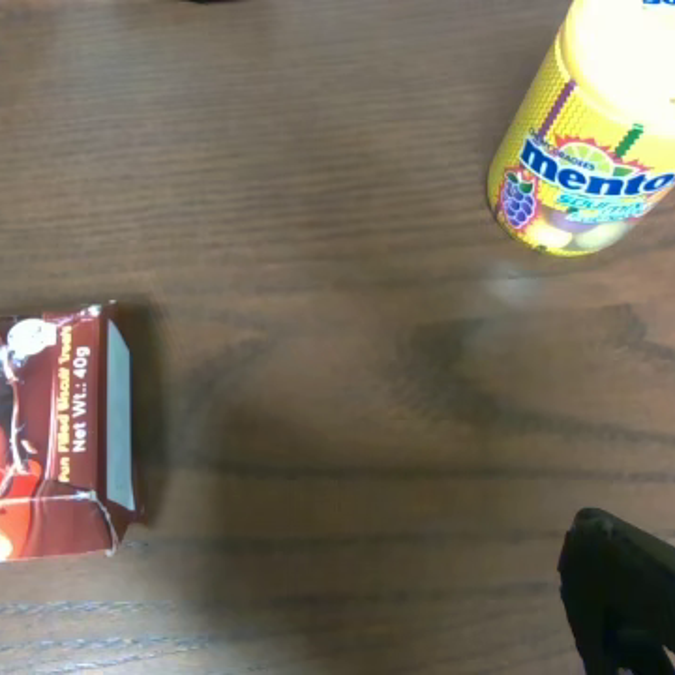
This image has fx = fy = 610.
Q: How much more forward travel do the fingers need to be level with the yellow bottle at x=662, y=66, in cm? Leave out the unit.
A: 9.8
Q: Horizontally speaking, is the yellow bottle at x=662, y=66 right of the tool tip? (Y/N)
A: Y
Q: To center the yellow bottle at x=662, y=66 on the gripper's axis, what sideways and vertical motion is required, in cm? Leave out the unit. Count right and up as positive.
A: (10.2, 6.9)
